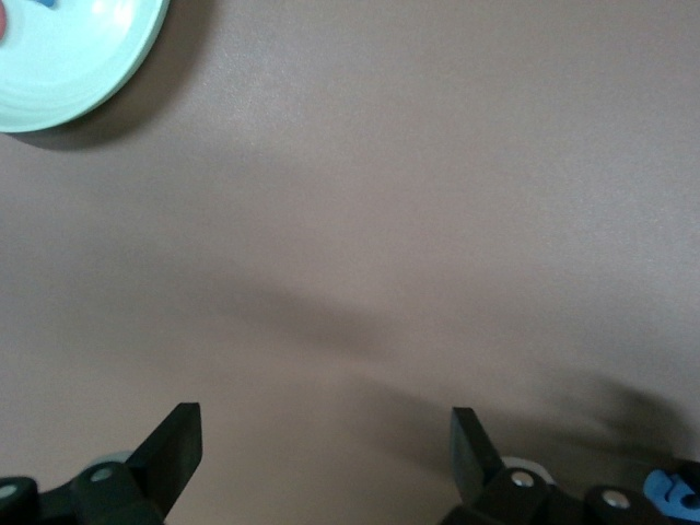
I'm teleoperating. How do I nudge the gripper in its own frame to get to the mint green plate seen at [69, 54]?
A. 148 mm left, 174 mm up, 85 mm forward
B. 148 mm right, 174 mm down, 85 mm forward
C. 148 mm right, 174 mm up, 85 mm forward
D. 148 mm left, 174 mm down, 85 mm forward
A.
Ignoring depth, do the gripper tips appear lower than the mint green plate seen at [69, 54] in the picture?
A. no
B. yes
B.
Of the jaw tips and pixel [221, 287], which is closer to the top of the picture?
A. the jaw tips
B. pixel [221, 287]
B.
